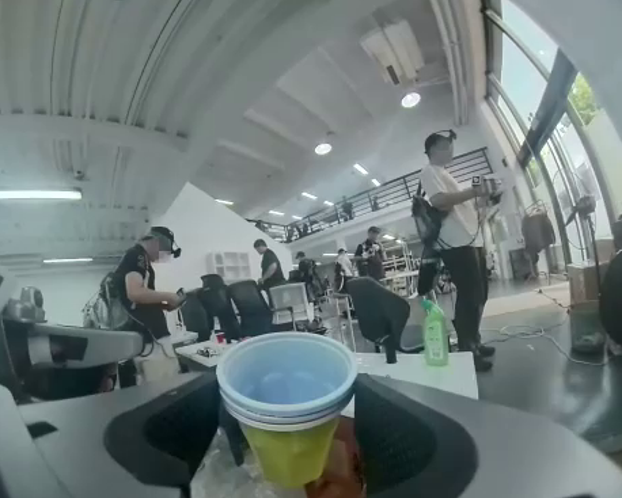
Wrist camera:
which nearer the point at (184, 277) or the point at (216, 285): point at (216, 285)
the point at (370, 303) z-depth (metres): 1.03
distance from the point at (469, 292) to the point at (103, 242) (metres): 5.93
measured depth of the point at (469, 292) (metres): 1.14
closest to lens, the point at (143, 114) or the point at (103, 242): point at (143, 114)
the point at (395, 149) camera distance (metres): 5.70
